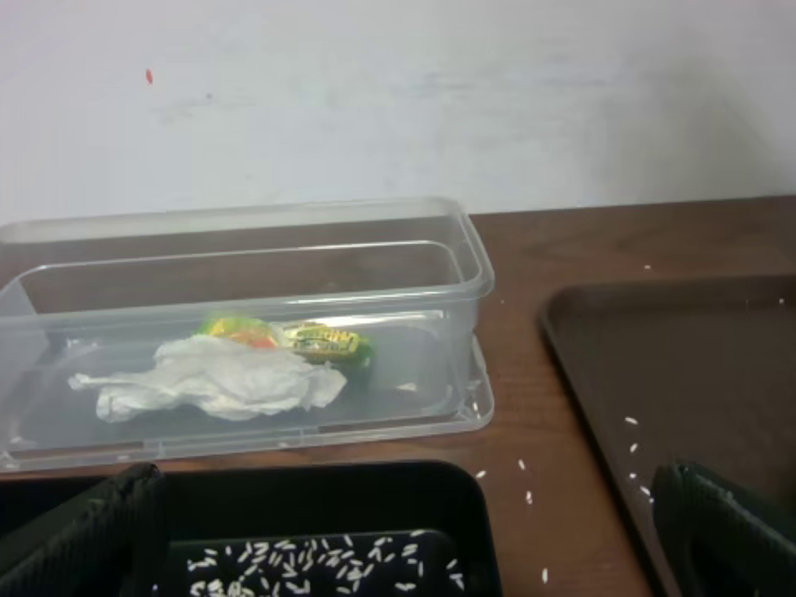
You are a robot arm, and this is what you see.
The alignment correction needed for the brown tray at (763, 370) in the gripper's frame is 24.3 centimetres to the right and 13.2 centimetres down.
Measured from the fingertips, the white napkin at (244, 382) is 24.3 centimetres away.
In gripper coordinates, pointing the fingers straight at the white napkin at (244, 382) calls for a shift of 9.6 centimetres to the left and 11.1 centimetres down.
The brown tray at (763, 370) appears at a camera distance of 36.5 centimetres.
